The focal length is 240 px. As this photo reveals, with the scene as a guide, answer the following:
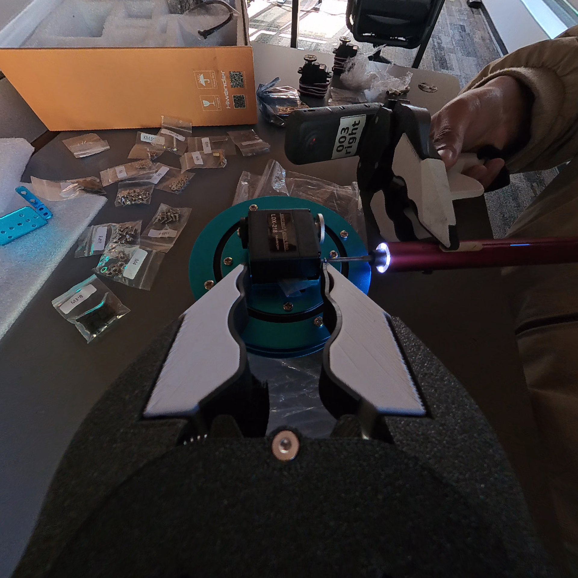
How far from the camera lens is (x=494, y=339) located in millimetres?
225

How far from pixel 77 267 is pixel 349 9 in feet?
7.76

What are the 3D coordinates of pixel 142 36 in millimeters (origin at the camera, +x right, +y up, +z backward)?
(-207, 356, -342)

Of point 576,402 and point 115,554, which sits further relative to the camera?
point 576,402

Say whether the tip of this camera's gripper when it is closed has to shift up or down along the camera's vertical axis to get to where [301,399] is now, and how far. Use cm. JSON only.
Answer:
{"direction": "down", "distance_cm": 10.1}

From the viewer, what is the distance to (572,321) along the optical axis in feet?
0.64

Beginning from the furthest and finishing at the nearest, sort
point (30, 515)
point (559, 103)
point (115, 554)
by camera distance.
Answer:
1. point (559, 103)
2. point (30, 515)
3. point (115, 554)

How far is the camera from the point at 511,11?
8.512ft

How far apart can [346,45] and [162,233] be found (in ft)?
1.53

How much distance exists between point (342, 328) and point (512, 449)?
0.21 metres

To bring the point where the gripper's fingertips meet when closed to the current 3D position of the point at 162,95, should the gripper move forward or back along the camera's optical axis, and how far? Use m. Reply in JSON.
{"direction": "forward", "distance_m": 0.161}

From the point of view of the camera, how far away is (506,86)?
21.3 cm

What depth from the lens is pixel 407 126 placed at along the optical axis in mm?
186

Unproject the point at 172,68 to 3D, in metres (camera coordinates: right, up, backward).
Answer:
(-0.140, 0.266, -0.292)

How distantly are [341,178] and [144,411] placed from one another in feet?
1.09

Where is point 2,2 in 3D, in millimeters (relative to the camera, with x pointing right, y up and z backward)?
(-371, 372, -315)

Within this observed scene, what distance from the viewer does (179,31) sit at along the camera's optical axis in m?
0.37

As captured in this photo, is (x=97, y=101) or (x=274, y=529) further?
(x=97, y=101)

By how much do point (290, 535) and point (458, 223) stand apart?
1.136 ft

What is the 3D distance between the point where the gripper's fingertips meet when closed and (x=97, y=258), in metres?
0.21

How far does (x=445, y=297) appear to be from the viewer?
0.799 feet

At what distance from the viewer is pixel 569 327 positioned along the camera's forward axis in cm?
19.6

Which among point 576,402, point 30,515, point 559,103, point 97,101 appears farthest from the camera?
point 97,101

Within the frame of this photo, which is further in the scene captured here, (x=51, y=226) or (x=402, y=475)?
(x=51, y=226)

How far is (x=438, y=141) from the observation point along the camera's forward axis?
0.640 feet

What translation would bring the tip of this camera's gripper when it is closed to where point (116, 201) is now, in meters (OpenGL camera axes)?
(-0.197, 0.085, -0.124)

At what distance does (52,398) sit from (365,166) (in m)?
0.33
